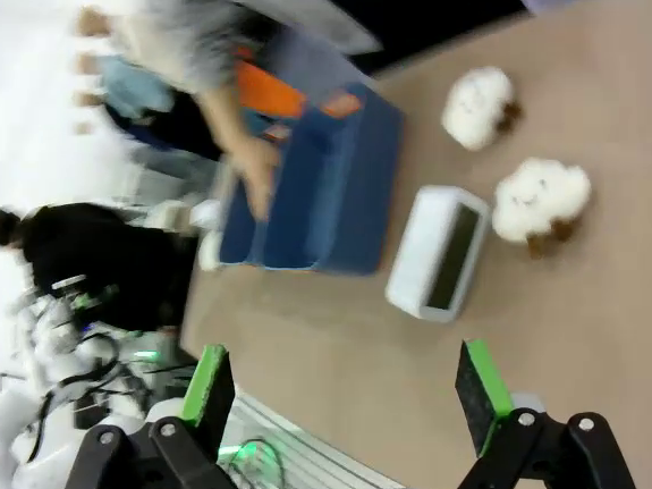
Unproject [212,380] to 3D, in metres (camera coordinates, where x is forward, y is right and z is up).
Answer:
(0.113, -0.033, -0.040)

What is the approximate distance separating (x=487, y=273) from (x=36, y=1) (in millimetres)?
5107

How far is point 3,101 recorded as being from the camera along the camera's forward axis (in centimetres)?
303.1

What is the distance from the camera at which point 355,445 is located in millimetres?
489

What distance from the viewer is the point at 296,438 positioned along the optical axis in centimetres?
82.6

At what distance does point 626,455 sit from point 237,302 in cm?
80.1

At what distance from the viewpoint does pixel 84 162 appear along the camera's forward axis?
3610mm

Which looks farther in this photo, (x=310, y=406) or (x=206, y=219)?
(x=206, y=219)

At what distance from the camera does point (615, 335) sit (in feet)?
0.914

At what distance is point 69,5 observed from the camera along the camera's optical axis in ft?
10.933

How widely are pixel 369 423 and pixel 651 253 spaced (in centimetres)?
37.7

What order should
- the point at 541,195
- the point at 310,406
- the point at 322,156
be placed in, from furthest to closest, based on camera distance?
the point at 322,156 → the point at 310,406 → the point at 541,195

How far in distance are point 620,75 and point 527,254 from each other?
21.6cm

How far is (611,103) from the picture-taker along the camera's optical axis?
0.321 metres

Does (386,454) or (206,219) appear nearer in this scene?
(386,454)

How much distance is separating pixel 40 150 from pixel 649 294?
14.672 feet

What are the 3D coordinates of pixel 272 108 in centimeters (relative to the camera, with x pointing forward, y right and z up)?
(216.9, -29.6, 75.2)

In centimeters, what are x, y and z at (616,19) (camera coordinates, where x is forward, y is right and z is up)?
(32.0, 32.1, 24.8)

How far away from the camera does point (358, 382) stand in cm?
52.0

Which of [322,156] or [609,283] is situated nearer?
[609,283]

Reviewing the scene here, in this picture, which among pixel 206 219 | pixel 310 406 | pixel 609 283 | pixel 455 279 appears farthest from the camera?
pixel 206 219

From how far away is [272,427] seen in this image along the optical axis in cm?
91.9

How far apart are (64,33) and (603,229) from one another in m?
4.952
